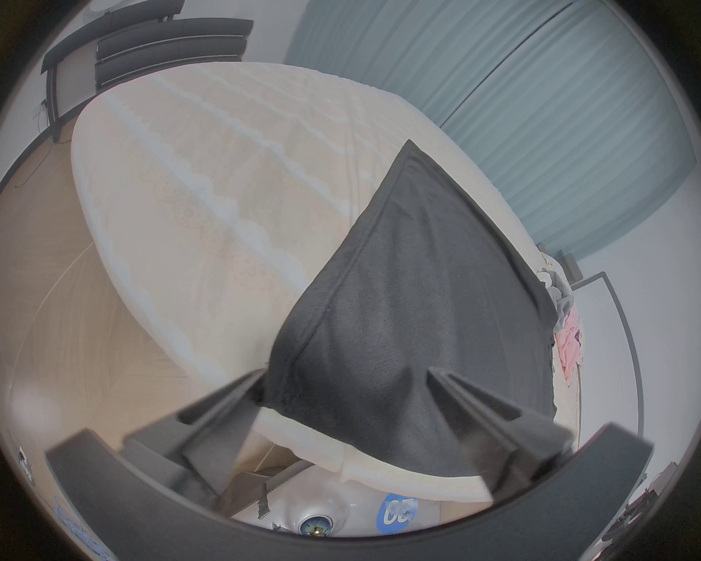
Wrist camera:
Query: camera distance: pixel 299,122 less than pixel 260,158? Reply YES or NO.
Result: NO.
Query: camera distance: pixel 211,216 less than pixel 327,179? Reply YES or NO.
Result: YES.
Query: Range to pixel 247,277?
Result: 9.8 centimeters.
Query: Can you tell how far pixel 302,343 is from the camera?
Result: 9.6 centimeters.
Query: Could you estimate how far pixel 348,331 is from the camera?
Result: 10.9 centimeters.
Query: I'm wondering how far pixel 260,158 is from pixel 211,216.
Result: 7.1 centimeters.
